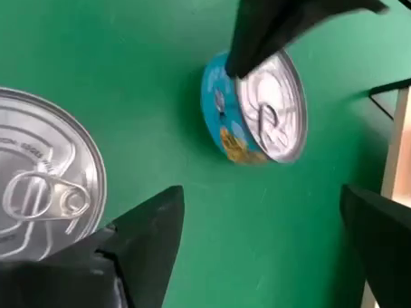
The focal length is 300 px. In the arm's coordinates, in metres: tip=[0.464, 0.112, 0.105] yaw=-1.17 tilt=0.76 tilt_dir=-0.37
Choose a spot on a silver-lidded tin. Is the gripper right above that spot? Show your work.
Silver-lidded tin: pixel (14, 170)
Going straight down, the gripper lands at: (161, 196)
Offset right in the picture ~ -0.079 m
Offset up in the picture ~ 0.012 m
Picture right, in the arm's axes = (cos(yaw), sin(yaw)) = (cos(-1.17), sin(-1.17)) = (0.390, -0.921)
Picture up, in the arm's axes = (-sin(yaw), cos(yaw)) = (0.921, 0.390)
Move = offset right * picture right + offset up * picture up = -0.079 * (0.390, -0.921) + 0.012 * (0.921, 0.390) = (-0.020, 0.077) m
Target = tip + move = (0.464, 0.112) + (-0.020, 0.077) = (0.444, 0.189) m
Length of the move = sqrt((-0.020)**2 + 0.077**2) = 0.080 m
Lined up (within 0.02 m)? 0.080 >= 0.02, so no
